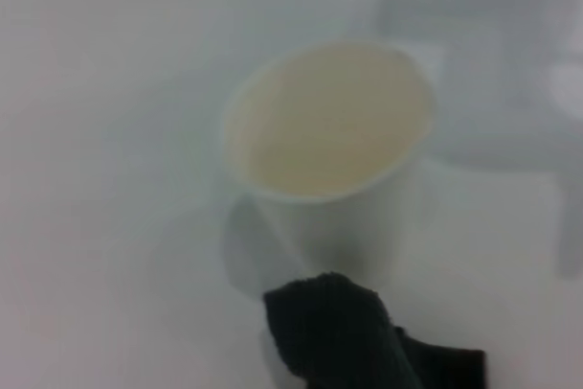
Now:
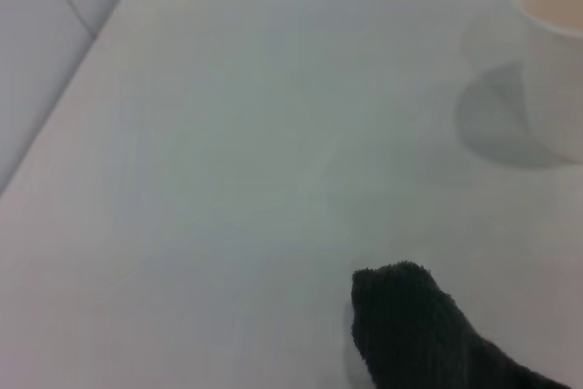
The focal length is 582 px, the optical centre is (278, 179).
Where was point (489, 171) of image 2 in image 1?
[261, 310]
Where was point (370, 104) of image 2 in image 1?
[136, 237]
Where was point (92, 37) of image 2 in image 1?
out of view
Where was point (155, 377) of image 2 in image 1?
out of view
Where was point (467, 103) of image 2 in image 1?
[237, 225]
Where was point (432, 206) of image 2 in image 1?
[202, 366]
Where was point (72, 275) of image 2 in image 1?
out of view
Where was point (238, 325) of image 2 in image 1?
out of view
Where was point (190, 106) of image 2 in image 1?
out of view
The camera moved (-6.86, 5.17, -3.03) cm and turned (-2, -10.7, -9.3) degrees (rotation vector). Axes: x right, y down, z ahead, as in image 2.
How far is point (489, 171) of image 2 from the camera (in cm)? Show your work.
Same point in image 1: (261, 310)
Lens distortion: small
With the camera's turn undone = (261, 310) rotated by (2, 10.7, 9.3) degrees = (350, 294)
Parallax in x = 350 - 489 = -139 px
Pixels from centre = 350 - 278 = 72 px
Depth = (focal length * move right - pixels from centre * move ahead) / parallax = (582 * (-6.86) - 72 * (-3.03)) / (-139) = (-3992.52 - (-218.16)) / (-139) = -3774.36 / (-139) = 27.2 cm
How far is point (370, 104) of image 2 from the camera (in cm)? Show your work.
Same point in image 1: (136, 237)
Lens distortion: small
With the camera's turn undone = (136, 237) rotated by (2, 10.7, 9.3) degrees = (242, 201)
Parallax in x = 242 - 370 = -128 px
Pixels from centre = 242 - 278 = -36 px
Depth = (focal length * move right - pixels from centre * move ahead) / parallax = (582 * (-6.86) - (-36) * (-3.03)) / (-128) = (-3992.52 - 109.08) / (-128) = -4101.6 / (-128) = 32.0 cm
